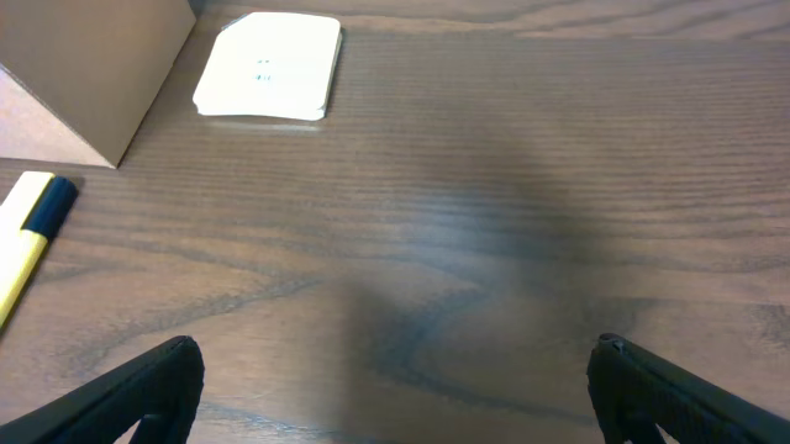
Question: Suppose the yellow highlighter at (x=26, y=238) were carried across to the other side of the gripper. Would the gripper then be to the right of it, as the camera sees it?
[1] yes
[2] no
Answer: [2]

Question: Should someone behind the camera, looking the same way, grab the box at (x=89, y=49) with their left or right hand to avoid reaching across their body?
[1] left
[2] right
Answer: [1]

Question: If this image were projected onto a see-through screen, is the box at (x=89, y=49) on the right or left for viewers on the projector's side?
[1] right
[2] left
Answer: [2]

Question: If I rotate the picture 90 degrees clockwise, is the gripper above or below the yellow highlighter at (x=26, y=238)?
[1] below
[2] above
Answer: [1]

